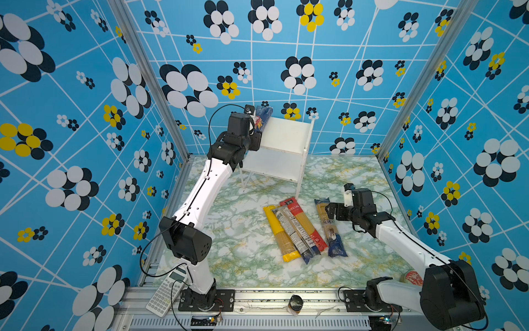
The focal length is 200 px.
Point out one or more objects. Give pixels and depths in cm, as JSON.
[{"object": "red spaghetti bag", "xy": [290, 203], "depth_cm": 98.4}]
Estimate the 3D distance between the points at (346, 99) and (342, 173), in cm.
39.0
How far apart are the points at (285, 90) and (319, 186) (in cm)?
51.2
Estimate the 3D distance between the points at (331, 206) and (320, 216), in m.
0.174
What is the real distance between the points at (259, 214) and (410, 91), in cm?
91.3
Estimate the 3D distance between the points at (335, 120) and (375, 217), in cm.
62.5
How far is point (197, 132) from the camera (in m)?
1.142
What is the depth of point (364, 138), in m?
1.166
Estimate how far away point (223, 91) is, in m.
0.949
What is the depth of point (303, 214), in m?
0.957
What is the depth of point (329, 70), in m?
0.888
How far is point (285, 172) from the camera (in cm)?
93.3
